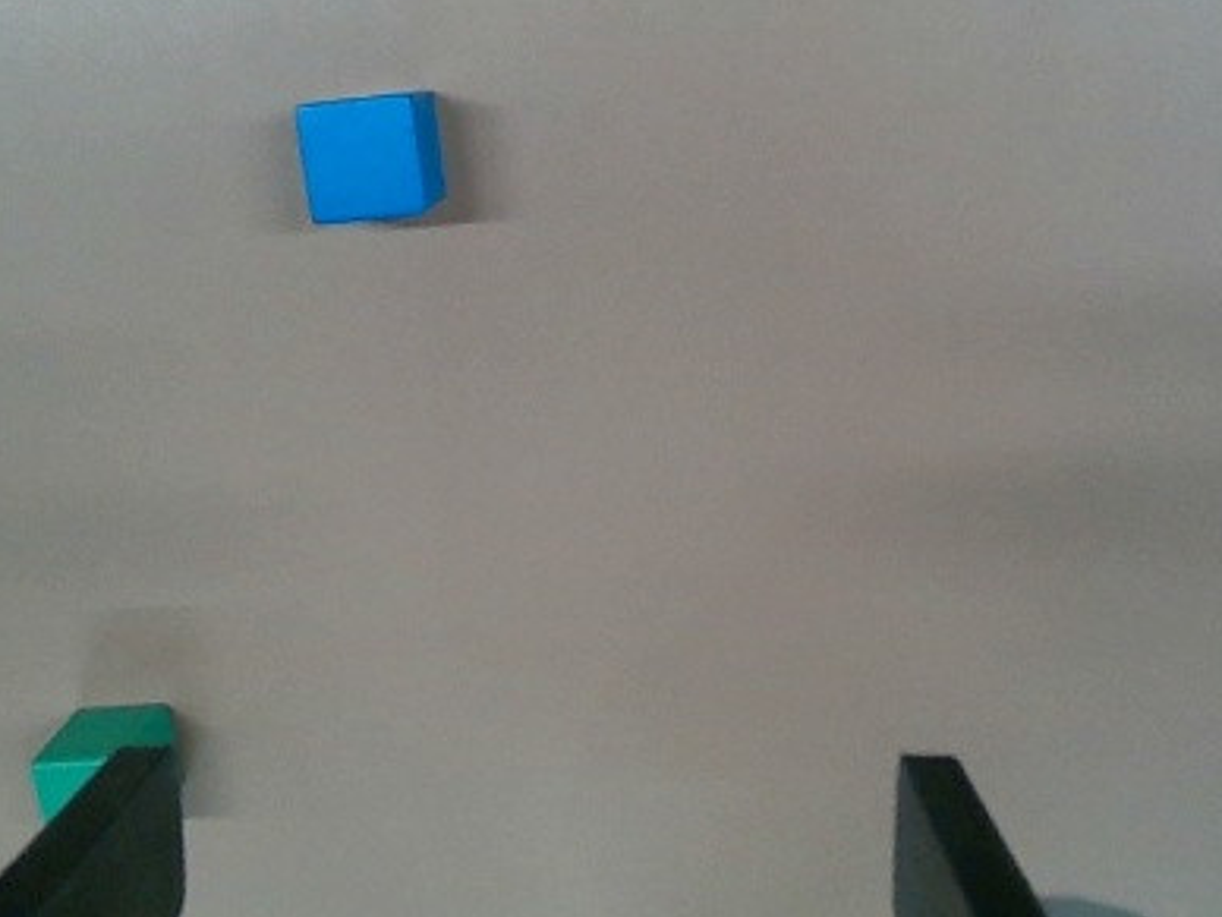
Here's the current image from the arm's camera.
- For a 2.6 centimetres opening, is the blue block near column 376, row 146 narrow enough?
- No
